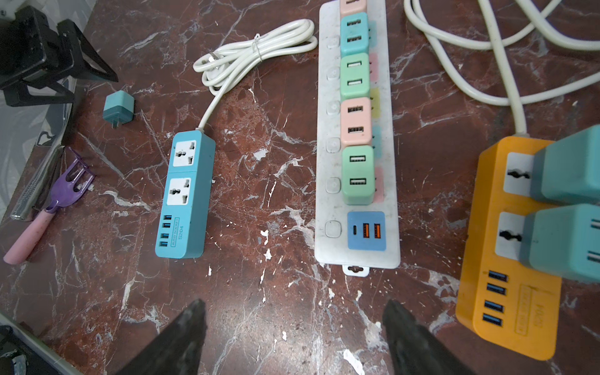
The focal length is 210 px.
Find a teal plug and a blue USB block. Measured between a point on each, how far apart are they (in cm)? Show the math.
Teal plug: pixel (117, 113), depth ≈ 36.3 cm
Blue USB block: pixel (184, 214), depth ≈ 26.8 cm
Gap in the image plane ≈ 22.2 cm
Depth gap = 36.3 − 26.8 = 9.5 cm
Distance = √(gap in the image plane² + depth gap²) = √(22.2² + 9.5²) = 24.1 cm
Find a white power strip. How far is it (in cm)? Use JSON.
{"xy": [332, 252], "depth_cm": 20.8}
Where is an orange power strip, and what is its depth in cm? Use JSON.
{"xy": [509, 296], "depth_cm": 16.3}
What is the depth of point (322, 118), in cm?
24.1
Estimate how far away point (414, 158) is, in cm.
23.2
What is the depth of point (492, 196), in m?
0.180
